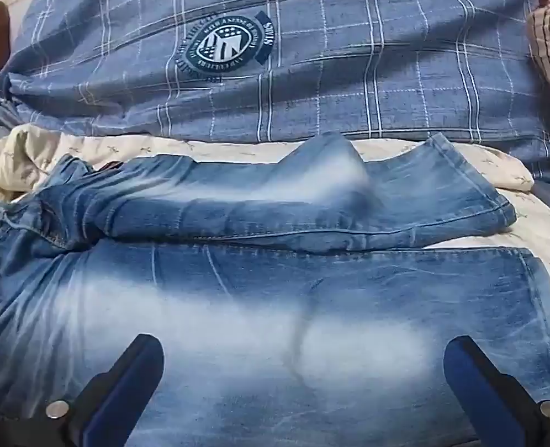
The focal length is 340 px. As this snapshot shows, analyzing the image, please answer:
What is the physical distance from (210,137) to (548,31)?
1.724 ft

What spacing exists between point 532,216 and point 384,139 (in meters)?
0.228

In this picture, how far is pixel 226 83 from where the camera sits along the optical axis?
0.484 metres

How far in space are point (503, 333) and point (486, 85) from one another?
417 mm

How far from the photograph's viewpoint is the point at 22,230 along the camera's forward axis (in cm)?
27.0

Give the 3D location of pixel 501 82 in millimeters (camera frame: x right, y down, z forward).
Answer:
(350, -228, 414)

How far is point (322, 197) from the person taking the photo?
287 mm

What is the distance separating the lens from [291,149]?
45.3 centimetres

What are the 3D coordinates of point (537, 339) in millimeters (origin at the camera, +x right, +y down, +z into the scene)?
(169, 75, 162)

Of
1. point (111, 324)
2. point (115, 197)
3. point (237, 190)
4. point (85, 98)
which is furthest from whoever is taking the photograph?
point (85, 98)

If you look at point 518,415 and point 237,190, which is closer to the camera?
point 518,415

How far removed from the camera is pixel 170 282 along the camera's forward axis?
244 mm

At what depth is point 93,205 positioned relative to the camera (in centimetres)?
27.4

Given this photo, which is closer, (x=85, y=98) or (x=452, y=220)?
(x=452, y=220)

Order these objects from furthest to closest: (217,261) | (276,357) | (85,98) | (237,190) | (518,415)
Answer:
1. (85,98)
2. (237,190)
3. (217,261)
4. (276,357)
5. (518,415)

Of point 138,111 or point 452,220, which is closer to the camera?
point 452,220

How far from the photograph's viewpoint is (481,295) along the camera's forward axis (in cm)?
20.0

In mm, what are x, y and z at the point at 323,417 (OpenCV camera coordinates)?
(24, 100, 154)

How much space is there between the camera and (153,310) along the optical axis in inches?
8.74

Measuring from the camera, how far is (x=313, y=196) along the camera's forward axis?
0.292 meters

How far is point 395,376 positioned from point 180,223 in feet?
0.627

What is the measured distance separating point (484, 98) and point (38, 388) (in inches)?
24.20

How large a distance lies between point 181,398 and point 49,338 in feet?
0.390
